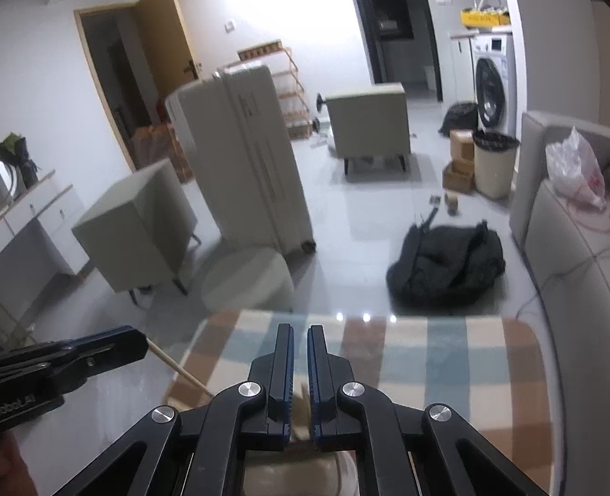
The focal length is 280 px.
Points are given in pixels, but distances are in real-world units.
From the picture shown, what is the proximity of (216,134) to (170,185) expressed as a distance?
1.620 feet

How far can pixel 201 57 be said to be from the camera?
87.60 inches

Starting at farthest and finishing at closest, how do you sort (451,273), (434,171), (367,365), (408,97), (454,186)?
1. (408,97)
2. (434,171)
3. (454,186)
4. (451,273)
5. (367,365)

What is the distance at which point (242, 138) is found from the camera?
760 mm

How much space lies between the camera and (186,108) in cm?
65.7

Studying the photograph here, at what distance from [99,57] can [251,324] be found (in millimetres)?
3758

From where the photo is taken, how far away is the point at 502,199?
3.672ft

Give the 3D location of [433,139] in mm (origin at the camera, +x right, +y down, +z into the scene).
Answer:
(959, -811, 1833)

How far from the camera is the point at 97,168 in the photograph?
1.786 m

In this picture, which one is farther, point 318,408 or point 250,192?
point 250,192

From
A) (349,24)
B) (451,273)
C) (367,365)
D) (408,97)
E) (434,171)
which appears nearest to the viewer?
(367,365)

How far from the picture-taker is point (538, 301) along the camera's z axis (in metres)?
0.665

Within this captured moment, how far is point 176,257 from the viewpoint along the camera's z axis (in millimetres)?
1042

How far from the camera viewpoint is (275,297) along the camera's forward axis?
76.4 centimetres

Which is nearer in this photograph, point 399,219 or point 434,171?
point 399,219

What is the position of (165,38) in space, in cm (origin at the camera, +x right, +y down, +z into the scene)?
(-128.5, -198.8, 184.2)

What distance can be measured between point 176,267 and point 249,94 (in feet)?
2.303

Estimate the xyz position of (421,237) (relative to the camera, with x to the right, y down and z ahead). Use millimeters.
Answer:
(423, -42, 960)

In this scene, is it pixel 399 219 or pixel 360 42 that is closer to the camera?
pixel 399 219

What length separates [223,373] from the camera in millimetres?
395

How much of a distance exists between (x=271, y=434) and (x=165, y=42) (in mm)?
2990

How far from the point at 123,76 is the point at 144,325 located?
10.688 ft

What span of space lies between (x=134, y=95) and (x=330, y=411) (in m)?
3.822
